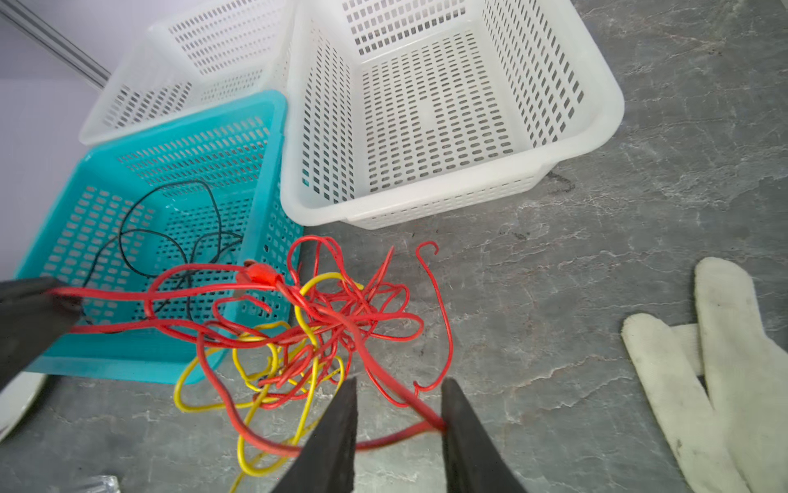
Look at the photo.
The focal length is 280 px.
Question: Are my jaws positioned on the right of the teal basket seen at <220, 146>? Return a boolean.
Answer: True

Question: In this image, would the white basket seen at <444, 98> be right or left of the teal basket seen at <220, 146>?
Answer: right

